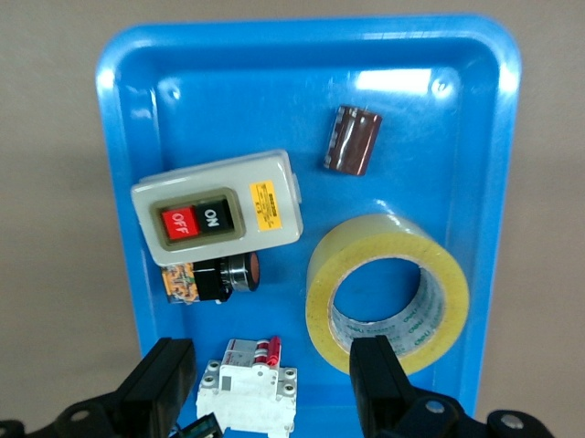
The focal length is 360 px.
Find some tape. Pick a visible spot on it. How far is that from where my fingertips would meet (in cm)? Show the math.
Where the fingertips would meet: at (273, 356), depth ≈ 16.4 cm
Tape: at (423, 330), depth ≈ 25.3 cm
Forward = object depth - fingertip depth = 25.3 - 16.4 = 8.9 cm
Right of the fingertips ≈ 10.2 cm
Down from the fingertips ≈ 1.5 cm
Straight-line distance = √(forward² + right² + down²) = √(8.9² + 10.2² + 1.5²) = 13.6 cm
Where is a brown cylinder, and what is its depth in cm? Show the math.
Position in the image: (356, 128)
Edges: (344, 172), (361, 108)
Size in pixels = √((361 - 344)² + (172 - 108)²) = 66 px
Real size ≈ 4.2 cm
Distance from the camera = focal length × real size / size in pixels = 360 × 4.2 / 66 = 22.9 cm
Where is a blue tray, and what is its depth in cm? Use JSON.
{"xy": [192, 95], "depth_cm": 24.5}
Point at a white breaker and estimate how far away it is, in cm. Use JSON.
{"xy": [249, 392], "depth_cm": 27.2}
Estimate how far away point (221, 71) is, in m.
0.24
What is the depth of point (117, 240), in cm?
27.7
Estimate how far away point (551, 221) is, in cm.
26.7
